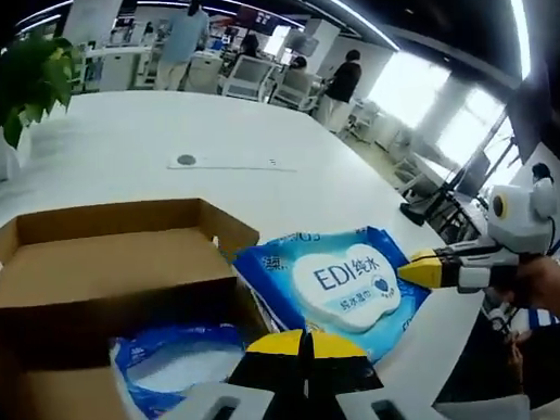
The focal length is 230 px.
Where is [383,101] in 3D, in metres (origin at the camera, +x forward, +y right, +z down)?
(4.145, 2.131, -2.375)

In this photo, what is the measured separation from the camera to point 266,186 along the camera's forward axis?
0.469 metres

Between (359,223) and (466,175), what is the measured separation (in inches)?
24.34

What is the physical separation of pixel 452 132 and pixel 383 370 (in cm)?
448.6

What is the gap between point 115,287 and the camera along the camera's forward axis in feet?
0.449

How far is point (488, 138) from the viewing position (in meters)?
0.635

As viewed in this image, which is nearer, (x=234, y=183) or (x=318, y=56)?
(x=234, y=183)

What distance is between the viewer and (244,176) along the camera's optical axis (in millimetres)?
472

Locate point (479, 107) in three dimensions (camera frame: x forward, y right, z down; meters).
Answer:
(2.608, 3.436, -1.944)

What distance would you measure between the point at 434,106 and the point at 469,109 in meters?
0.727

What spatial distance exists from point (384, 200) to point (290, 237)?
0.569 m

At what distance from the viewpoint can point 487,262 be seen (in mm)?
141

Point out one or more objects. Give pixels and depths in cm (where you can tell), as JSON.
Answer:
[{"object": "box", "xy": [102, 268]}, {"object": "wipes pack", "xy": [332, 283], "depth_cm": 15.8}]

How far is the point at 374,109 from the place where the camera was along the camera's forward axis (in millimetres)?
3844

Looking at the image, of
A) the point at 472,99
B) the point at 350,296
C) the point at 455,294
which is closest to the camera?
the point at 350,296

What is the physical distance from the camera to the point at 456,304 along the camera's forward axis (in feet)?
1.265

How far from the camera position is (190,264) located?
194 mm
